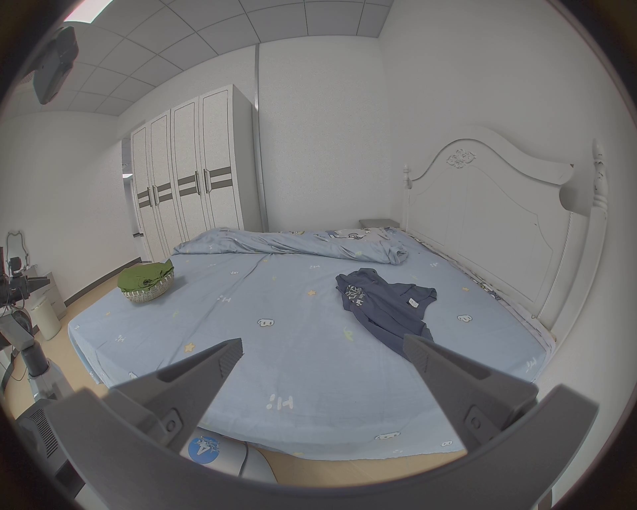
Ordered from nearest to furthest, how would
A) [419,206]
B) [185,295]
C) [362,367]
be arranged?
1. [362,367]
2. [185,295]
3. [419,206]

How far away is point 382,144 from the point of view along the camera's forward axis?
1718mm

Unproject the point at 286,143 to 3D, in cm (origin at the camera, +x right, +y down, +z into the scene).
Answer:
(-37.6, -130.3, 177.2)

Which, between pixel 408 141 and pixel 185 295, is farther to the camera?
pixel 408 141

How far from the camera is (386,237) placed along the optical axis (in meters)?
1.131

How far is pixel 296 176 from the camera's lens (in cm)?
190.8

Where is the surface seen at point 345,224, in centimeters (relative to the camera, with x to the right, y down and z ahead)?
(33.0, -38.1, 207.3)

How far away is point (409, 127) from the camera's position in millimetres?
1146

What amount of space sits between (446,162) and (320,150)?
1.405 m

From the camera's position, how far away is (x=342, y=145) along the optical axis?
1.757 meters

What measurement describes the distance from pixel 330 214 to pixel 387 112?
4.650 feet

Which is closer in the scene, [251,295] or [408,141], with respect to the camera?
[251,295]

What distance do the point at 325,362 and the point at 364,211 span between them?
6.244ft

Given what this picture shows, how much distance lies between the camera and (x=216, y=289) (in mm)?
667

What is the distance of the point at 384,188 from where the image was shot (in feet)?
6.235

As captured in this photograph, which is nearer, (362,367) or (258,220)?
(362,367)

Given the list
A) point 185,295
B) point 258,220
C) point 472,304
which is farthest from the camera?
point 258,220

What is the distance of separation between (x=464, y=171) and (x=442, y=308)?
0.711 meters

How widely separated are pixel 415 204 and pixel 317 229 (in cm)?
118.2

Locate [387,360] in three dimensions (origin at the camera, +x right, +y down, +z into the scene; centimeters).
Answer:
(15.9, 24.0, 34.2)

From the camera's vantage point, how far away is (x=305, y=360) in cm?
36.3

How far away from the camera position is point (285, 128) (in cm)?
170.7

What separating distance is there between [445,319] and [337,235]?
3.203ft
